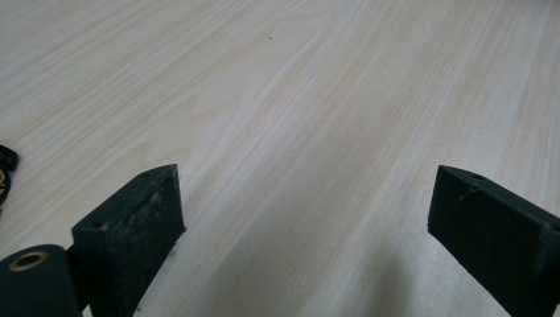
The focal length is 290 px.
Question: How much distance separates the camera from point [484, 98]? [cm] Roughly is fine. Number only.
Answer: 15

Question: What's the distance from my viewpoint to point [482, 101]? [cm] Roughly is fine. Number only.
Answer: 15

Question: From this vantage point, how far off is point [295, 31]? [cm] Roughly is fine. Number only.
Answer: 19

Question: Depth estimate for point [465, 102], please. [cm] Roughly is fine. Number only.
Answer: 15

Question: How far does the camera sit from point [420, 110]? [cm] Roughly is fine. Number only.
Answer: 15

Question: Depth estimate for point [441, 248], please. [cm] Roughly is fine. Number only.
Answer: 11

